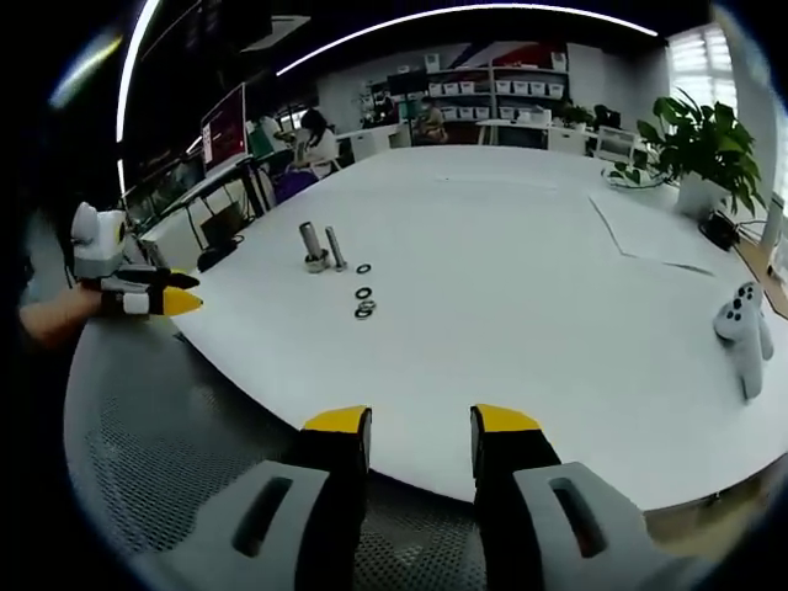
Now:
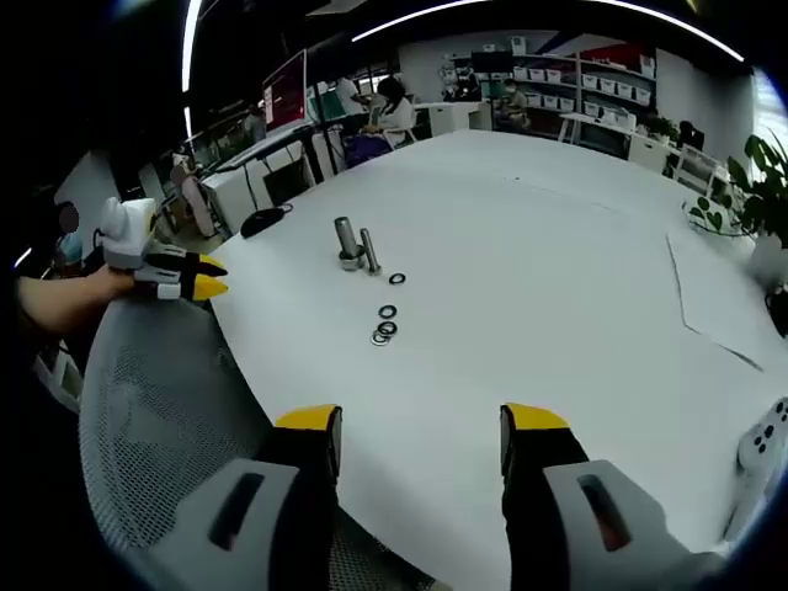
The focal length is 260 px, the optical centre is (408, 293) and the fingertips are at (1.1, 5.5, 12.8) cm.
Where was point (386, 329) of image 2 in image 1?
[366, 306]
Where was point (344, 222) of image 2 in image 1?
[308, 226]
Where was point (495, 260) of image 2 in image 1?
[446, 240]
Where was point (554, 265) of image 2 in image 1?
[497, 234]
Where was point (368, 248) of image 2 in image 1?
[334, 245]
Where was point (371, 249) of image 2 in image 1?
[336, 245]
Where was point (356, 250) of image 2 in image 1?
[320, 252]
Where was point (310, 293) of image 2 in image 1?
[284, 296]
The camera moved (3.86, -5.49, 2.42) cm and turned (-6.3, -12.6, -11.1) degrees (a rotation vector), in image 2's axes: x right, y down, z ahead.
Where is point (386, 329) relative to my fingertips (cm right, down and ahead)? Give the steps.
Match in image 1: (366, 306)
Lens distortion: small
With the camera's turn undone = (366, 306) rotated by (6.3, 12.6, 11.1) degrees = (424, 275)
Parallax in y = 275 - 329 = -54 px
Pixels from centre = 275 - 293 = -18 px
Depth = (focal length × move down - pixels from centre × move ahead) / parallax = (260 × (-5.49) - (-18) × 2.42) / (-54) = (-1427.4 - (-43.56)) / (-54) = -1383.84 / (-54) = 25.6 cm
Right of the camera = (x - centre x) × depth / focal length = (386 - 408) × 25.6 / 260 = -2.2 cm
Down from the camera = (y - centre y) × depth / focal length = (329 - 293) × 25.6 / 260 = 3.5 cm
From the fingertips = (right, down, depth) - fingertips = (-2.2, 3.5, 25.6) - (1.1, 5.5, 12.8) = (-3.3, -2.0, 12.8) cm
Between the fingers? no
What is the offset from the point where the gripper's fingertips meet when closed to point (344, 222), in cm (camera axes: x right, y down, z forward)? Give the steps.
Match in image 1: (308, 226)
Lens distortion: too large to triangulate
Depth by eye ≈ 29.2 cm
Right of the camera ≈ -7.6 cm
Down from the camera ≈ -8.4 cm
From the fingertips = (right, down, depth) - fingertips = (-7.6, -8.4, 29.2) - (1.1, 5.5, 12.8) = (-8.7, -13.9, 16.4) cm
Between the fingers? no
